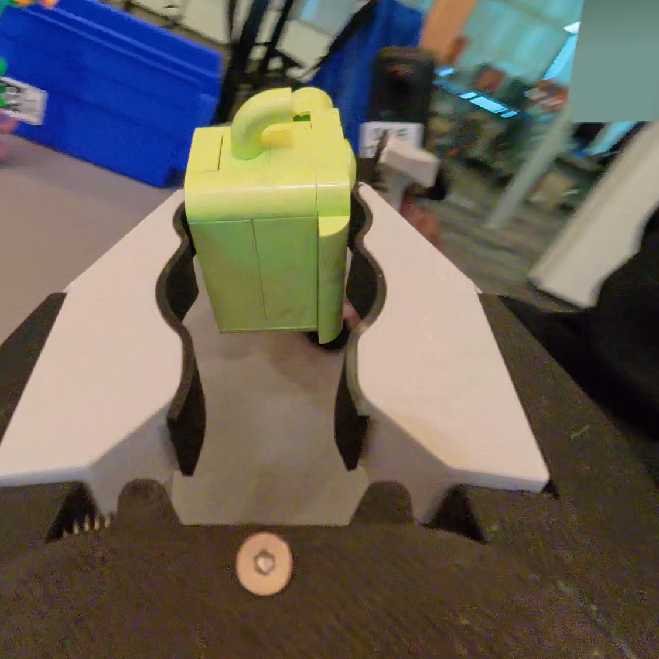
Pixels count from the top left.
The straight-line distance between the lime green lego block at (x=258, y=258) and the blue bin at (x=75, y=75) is 12.5 in.
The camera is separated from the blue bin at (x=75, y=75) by 12.4 in.
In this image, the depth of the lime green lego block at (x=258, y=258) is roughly 4.8 in.
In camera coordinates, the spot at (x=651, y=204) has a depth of 106.7 in.
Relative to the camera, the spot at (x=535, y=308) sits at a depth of 14.3 in.
